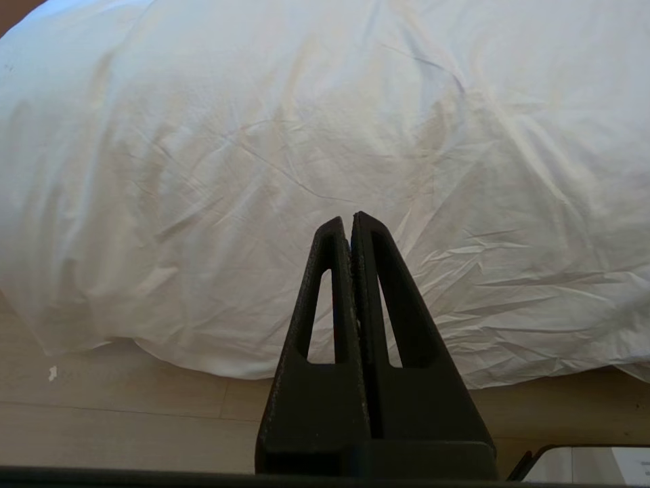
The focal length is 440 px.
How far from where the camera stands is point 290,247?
0.461 metres

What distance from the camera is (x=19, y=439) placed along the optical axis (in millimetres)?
757

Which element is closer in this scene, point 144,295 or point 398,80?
point 398,80

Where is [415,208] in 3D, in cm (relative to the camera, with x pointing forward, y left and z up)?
(44.0, -9.0, 3.5)

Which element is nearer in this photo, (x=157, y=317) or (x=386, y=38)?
(x=386, y=38)

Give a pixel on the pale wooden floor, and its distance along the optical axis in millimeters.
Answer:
[11, 407], 795 millimeters

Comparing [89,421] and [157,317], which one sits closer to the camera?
[157,317]

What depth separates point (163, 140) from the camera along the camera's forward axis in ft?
1.447

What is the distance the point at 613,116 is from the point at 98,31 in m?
0.518

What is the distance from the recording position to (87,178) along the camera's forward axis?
459mm

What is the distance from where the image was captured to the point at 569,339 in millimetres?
485

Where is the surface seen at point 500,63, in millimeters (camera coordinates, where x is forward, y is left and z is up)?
(421, -165, 169)

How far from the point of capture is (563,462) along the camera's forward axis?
0.484 m

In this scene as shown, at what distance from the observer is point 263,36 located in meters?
0.451

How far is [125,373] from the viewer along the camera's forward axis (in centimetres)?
82.1

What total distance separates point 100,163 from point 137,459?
1.737ft

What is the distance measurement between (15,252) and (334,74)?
0.426 metres

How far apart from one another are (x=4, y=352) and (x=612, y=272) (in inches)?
40.97
